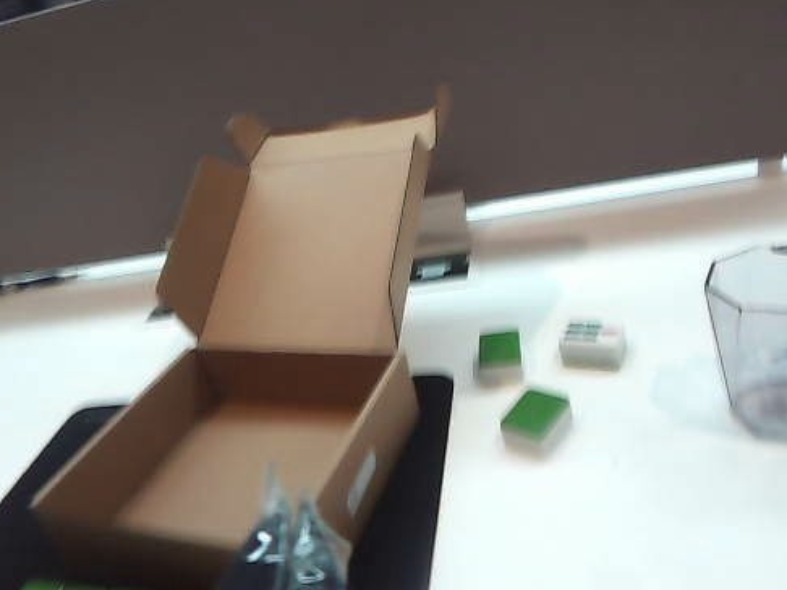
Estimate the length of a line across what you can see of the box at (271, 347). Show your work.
Real span ≈ 23.2 cm
Opposite edges: (157, 290), (415, 419)
Span in pixels = √((415 - 157)² + (419 - 290)²) = 288 px
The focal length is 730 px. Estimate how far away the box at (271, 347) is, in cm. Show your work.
Distance from the camera = focal length · real span / span in pixels = 730 · 23.2 / 288 = 58.8 cm
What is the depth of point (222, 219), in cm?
64.4
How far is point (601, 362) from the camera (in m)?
0.56
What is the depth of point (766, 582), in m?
0.38
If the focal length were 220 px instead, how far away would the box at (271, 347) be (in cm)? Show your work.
Distance from the camera = focal length · real span / span in pixels = 220 · 23.2 / 288 = 17.7 cm
